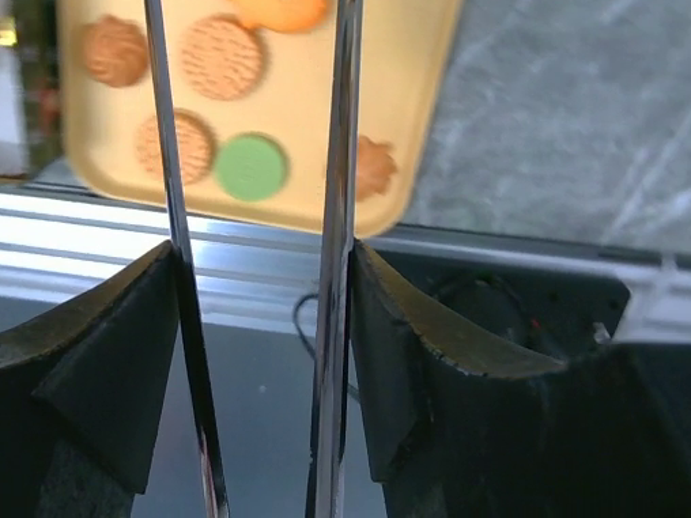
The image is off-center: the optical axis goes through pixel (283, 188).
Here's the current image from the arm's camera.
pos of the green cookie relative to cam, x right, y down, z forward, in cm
(-1.9, -1.4, 33.8)

